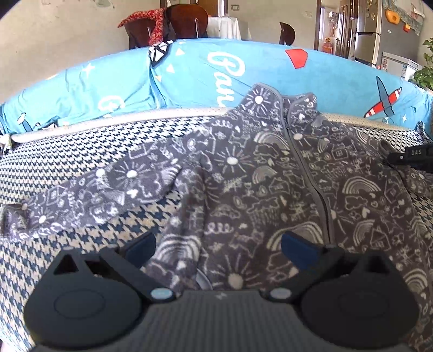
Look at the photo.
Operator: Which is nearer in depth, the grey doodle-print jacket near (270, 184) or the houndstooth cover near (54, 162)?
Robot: grey doodle-print jacket
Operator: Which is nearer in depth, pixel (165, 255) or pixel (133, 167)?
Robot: pixel (165, 255)
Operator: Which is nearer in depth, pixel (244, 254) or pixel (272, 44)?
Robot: pixel (244, 254)
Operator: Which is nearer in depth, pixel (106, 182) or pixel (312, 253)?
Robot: pixel (312, 253)
